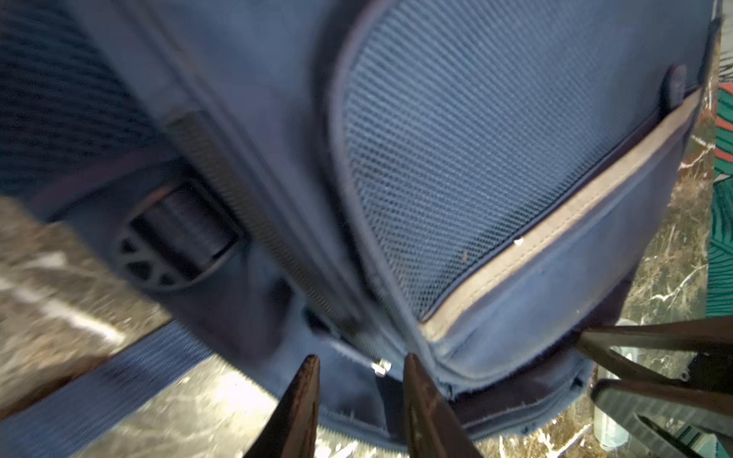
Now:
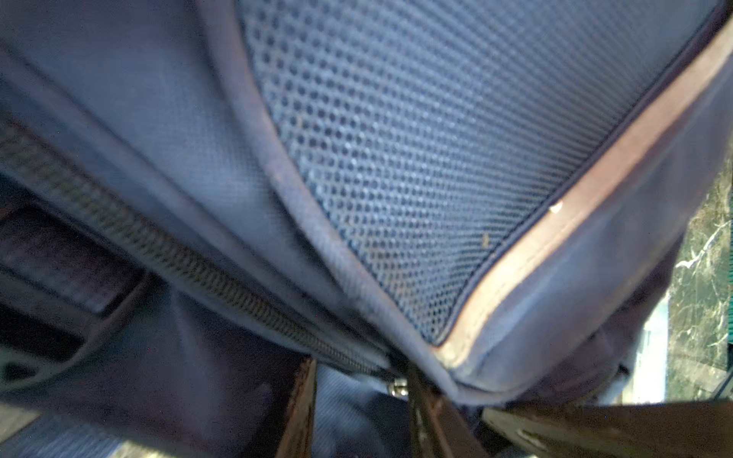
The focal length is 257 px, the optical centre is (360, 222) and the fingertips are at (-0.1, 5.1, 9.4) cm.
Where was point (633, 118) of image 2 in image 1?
[578, 187]
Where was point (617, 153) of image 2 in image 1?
[565, 209]
